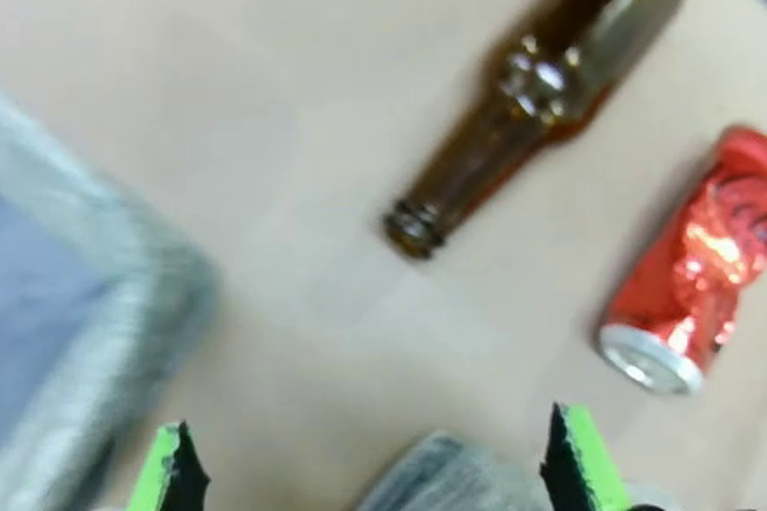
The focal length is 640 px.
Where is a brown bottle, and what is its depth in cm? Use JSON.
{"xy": [534, 86], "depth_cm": 24.4}
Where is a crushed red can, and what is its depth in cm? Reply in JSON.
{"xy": [701, 263], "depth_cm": 24.3}
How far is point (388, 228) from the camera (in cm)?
26.1
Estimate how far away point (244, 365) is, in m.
0.265
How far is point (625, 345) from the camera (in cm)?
25.6
